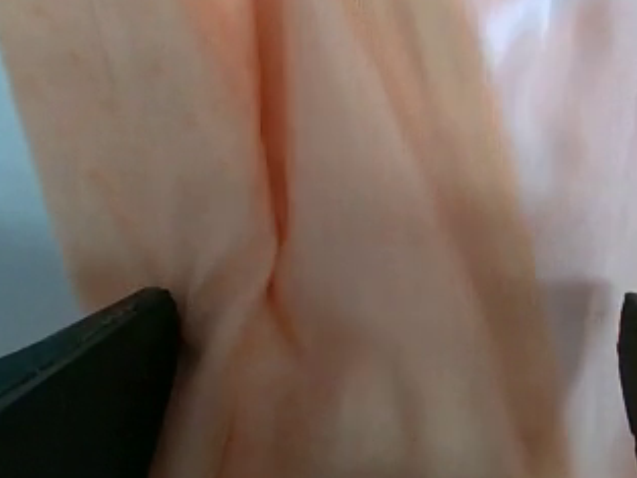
Compute the norm of the vector from the spot at pixel (84, 277) to the peach shoulder fabric at (397, 92). In centimeters, please. Reply in plain English.
Looks like 6.2 centimeters.
how about the peach shoulder fabric at (397, 92), is it farther than 20 centimeters from the camera
Reply YES or NO.
NO
Depth to the spot at pixel (607, 145), please. In centimeters, please. Reply in plain English.
The spot at pixel (607, 145) sits about 13.5 centimeters away.
If you measured straight from the spot at pixel (359, 342) to the spot at pixel (96, 413) with a ruler, what would you get, in centimeters? Reply in plain English.
The distance is about 4.2 centimeters.
